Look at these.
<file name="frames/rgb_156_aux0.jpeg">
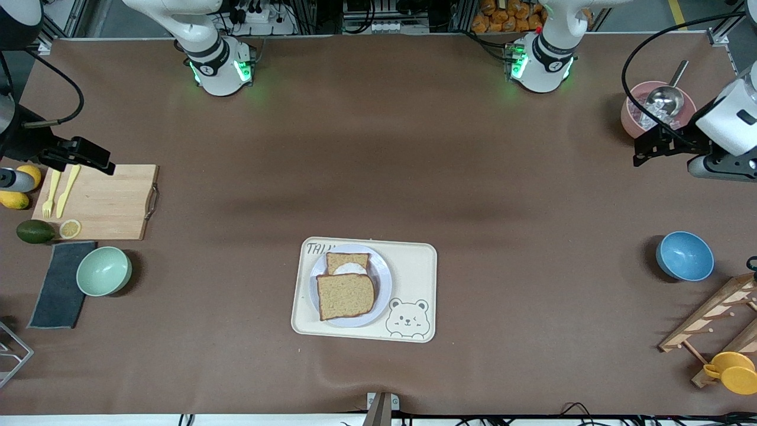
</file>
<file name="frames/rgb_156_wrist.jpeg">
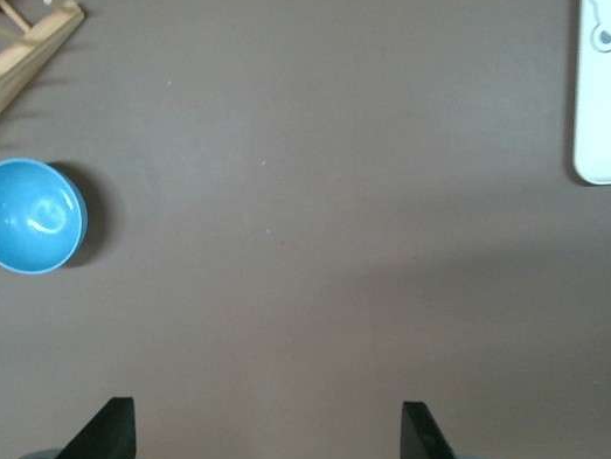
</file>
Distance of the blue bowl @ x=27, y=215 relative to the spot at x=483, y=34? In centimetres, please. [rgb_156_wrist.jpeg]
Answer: Roughly 59.9 cm.
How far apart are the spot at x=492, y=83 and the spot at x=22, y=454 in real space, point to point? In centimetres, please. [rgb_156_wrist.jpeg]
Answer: Roughly 80.2 cm.
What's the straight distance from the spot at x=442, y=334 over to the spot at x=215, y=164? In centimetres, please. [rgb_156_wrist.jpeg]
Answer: Roughly 36.6 cm.
